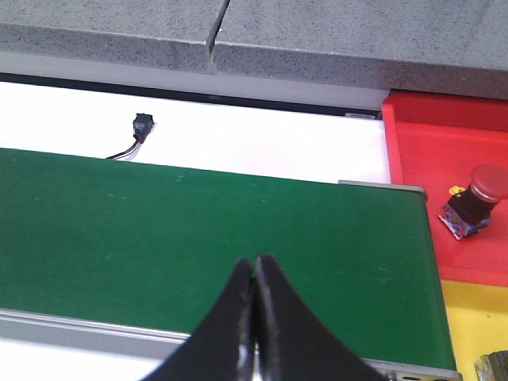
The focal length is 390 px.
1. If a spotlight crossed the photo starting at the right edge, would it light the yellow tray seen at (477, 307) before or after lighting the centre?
before
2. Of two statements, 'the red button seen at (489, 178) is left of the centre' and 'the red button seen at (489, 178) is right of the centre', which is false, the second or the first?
the first
